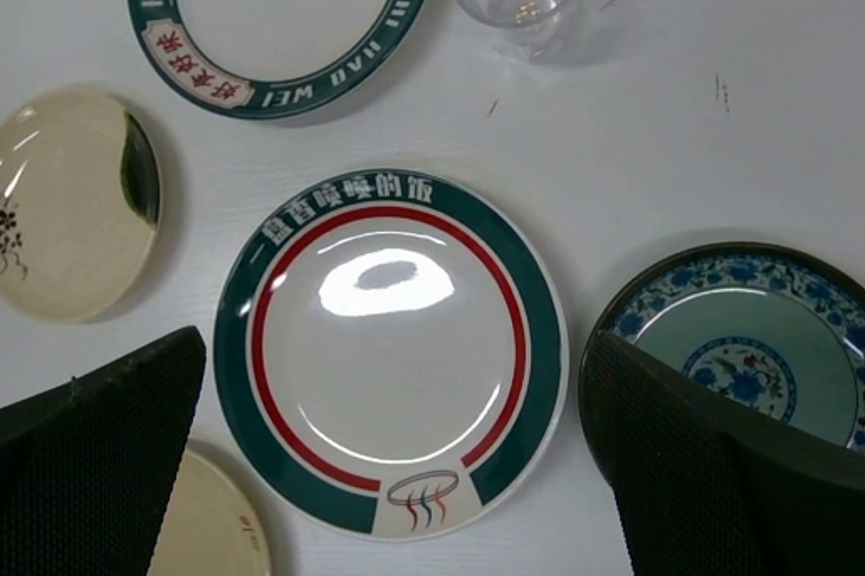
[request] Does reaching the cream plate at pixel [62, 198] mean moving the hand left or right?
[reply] The answer is left.
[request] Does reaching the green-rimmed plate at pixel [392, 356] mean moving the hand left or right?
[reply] The answer is left.
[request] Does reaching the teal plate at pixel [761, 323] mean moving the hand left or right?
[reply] The answer is right.
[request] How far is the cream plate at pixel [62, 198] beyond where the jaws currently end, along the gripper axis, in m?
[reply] Approximately 0.227 meters.
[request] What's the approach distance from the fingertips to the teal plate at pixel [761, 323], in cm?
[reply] Close to 10.4 centimeters.
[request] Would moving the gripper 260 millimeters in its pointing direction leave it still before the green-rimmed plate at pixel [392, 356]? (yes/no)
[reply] No.
